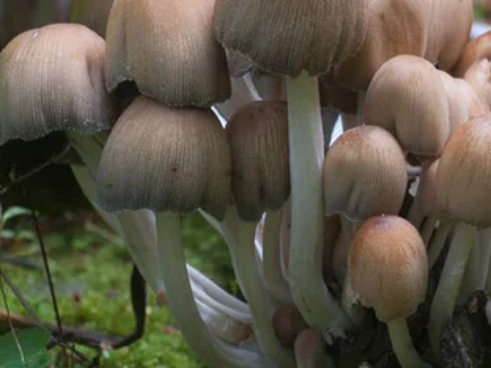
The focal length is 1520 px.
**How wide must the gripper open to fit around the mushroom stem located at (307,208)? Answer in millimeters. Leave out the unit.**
5

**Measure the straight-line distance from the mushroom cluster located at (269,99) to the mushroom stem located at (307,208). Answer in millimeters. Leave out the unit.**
23

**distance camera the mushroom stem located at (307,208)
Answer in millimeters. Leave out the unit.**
262

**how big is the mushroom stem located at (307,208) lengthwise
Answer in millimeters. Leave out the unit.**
44

